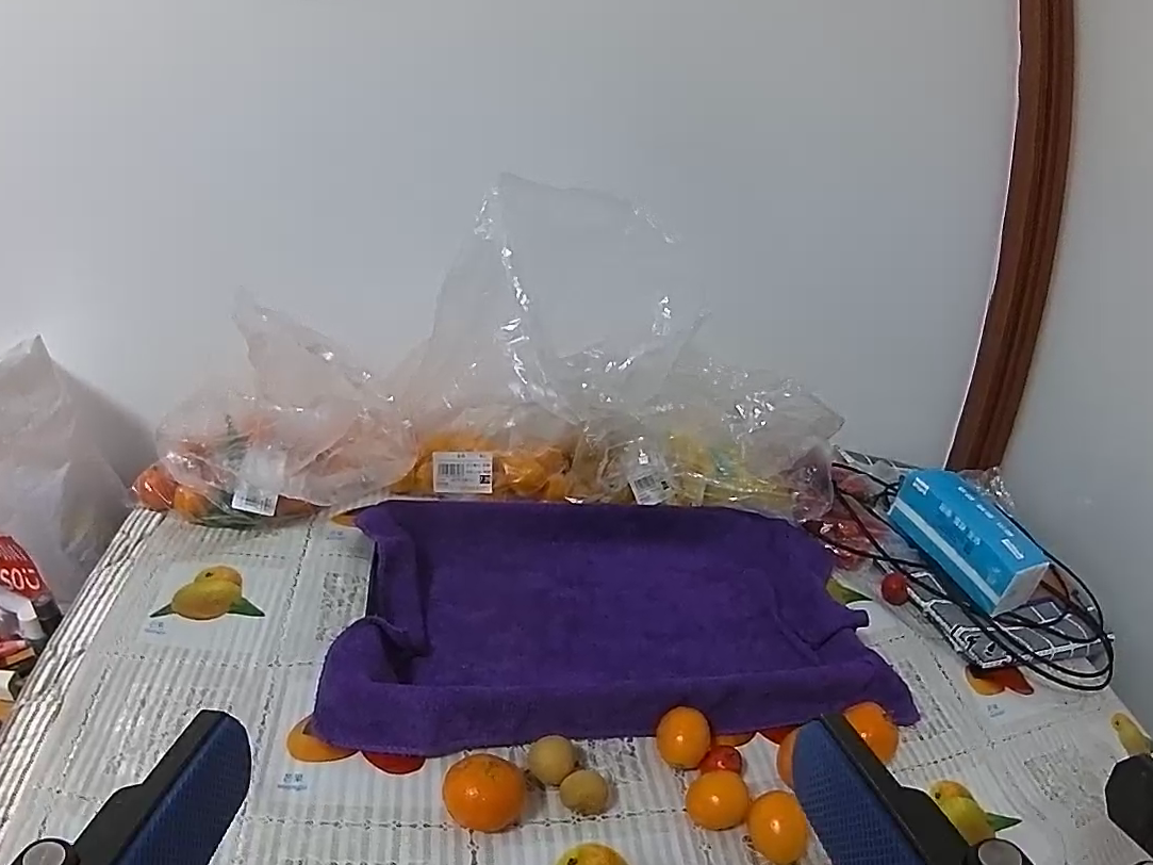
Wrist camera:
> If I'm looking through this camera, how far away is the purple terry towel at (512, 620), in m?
Approx. 0.454 m
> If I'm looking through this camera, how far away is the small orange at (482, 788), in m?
Approx. 0.305 m
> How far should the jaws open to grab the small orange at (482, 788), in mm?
Approx. 41 mm
